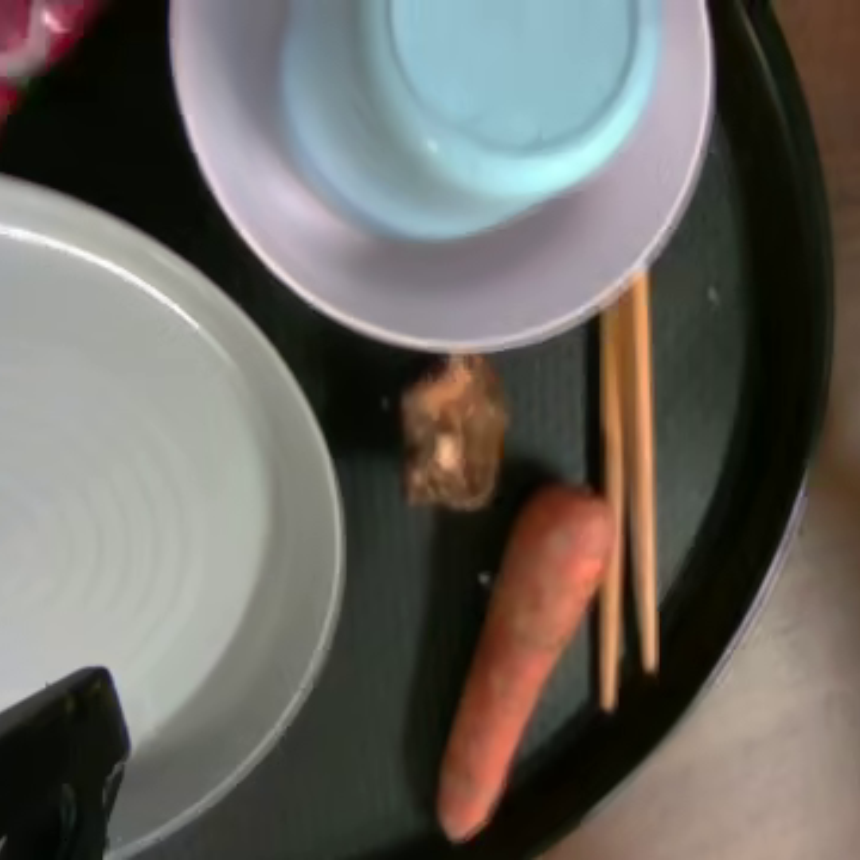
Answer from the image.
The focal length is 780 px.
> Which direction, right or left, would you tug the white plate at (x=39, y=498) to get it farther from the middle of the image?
left
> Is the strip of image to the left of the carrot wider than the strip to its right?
yes
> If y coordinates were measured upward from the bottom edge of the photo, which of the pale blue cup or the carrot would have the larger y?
the pale blue cup
